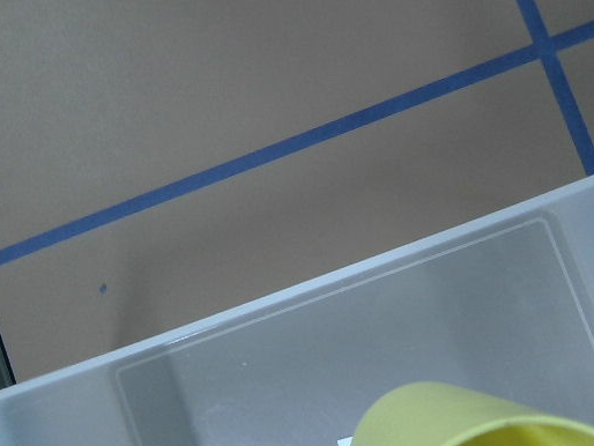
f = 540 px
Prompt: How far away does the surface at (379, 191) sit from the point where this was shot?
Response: 33.2 centimetres

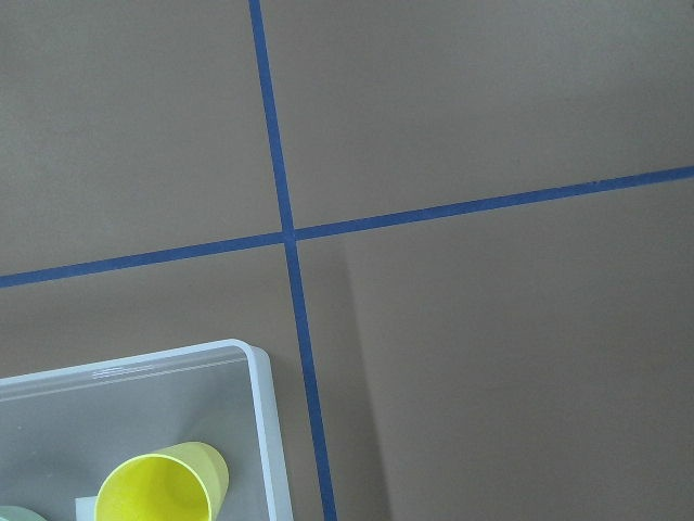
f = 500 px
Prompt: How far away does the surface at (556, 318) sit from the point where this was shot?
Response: 41.5 centimetres

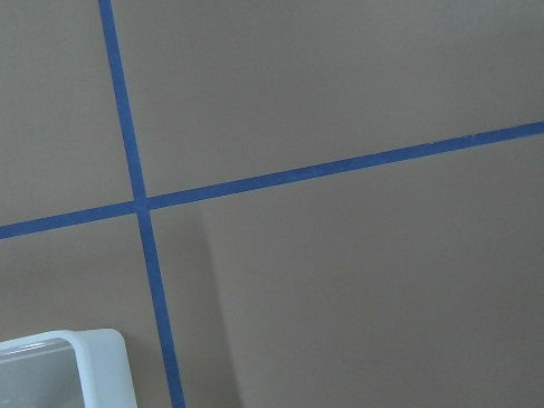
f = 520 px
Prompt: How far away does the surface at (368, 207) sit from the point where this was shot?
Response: 40.3 centimetres

